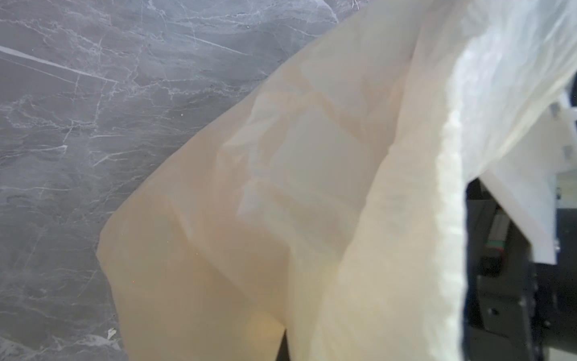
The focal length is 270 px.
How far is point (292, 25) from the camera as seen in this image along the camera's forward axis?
1.000 feet

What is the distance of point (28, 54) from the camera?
0.258 metres

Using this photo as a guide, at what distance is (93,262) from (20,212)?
2.73 inches

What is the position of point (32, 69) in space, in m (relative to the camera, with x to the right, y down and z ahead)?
(-0.230, -0.093, 0.256)

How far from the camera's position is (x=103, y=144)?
25.2 cm

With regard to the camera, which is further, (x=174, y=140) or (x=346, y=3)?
(x=346, y=3)

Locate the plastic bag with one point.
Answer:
[299, 201]

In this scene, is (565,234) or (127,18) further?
(127,18)

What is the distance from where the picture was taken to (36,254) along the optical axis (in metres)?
0.228

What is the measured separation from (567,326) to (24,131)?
0.371m

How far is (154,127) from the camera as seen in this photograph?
0.856ft

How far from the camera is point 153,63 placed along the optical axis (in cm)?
27.3

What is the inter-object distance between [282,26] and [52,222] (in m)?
0.277

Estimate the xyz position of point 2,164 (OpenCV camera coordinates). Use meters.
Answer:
(-0.238, -0.012, 0.237)

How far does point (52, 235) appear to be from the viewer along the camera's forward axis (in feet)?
0.761

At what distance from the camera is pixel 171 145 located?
260 millimetres

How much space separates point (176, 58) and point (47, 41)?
112mm
